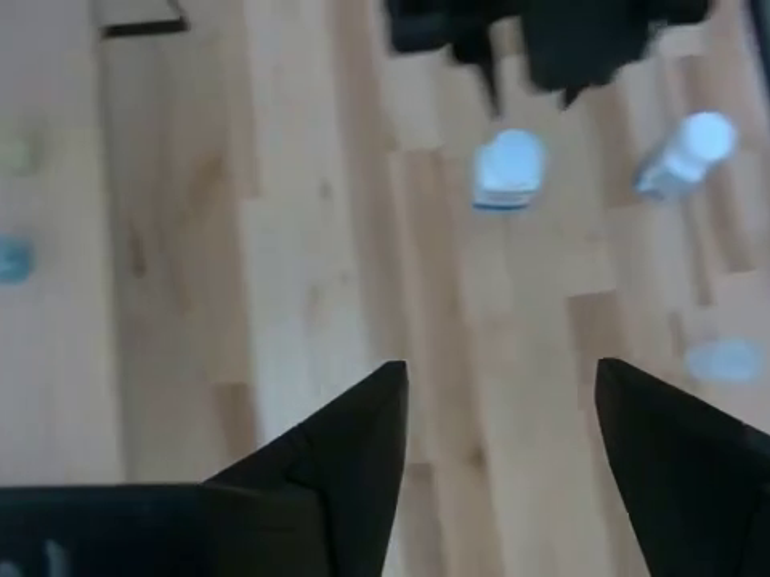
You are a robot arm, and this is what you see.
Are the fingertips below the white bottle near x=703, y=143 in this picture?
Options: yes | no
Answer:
yes
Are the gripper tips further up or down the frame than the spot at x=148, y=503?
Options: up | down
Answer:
up
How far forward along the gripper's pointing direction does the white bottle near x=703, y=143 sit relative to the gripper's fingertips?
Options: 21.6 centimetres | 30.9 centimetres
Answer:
30.9 centimetres
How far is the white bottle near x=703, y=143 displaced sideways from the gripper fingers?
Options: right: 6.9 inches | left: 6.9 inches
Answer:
right: 6.9 inches
